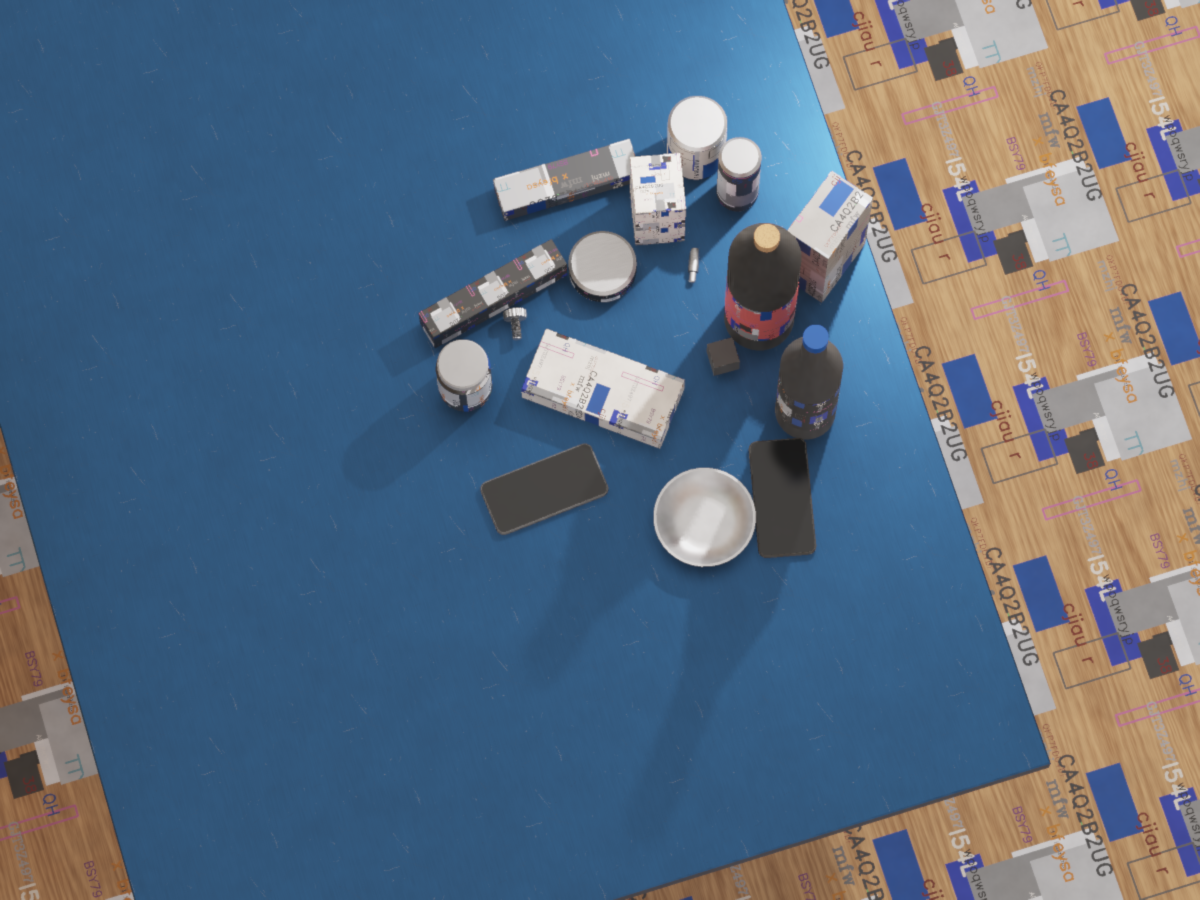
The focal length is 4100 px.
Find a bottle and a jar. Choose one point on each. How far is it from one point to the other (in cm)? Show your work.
Bottle: pixel (762, 286), depth ≈ 490.4 cm
Jar: pixel (464, 375), depth ≈ 502.6 cm
Difference across the image ≈ 37.5 cm
Depth difference = 502.6 - 490.4 = 12.2 cm
Distance = √(difference across the image² + depth difference²) = √(37.5² + 12.2²) = 39.4 cm
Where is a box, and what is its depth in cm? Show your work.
Position in the image: (493, 293)
Edges: (425, 331), (561, 255)
Span in the image = √((561 - 425)² + (331 - 255)²) = 156 px
Physical span ≈ 19.4 cm
Depth = focal length × physical span / span in the image = 4100 × 19.4 / 156 = 509.9 cm
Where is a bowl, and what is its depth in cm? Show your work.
Position in the image: (704, 517)
Edges: (654, 517), (755, 517)
Span in the image = 755 - 654 = 101 px
Physical span ≈ 12.4 cm
Depth = focal length × physical span / span in the image = 4100 × 12.4 / 101 = 503.4 cm
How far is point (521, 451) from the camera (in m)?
5.10
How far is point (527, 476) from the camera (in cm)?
508.2
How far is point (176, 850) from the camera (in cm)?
496.4
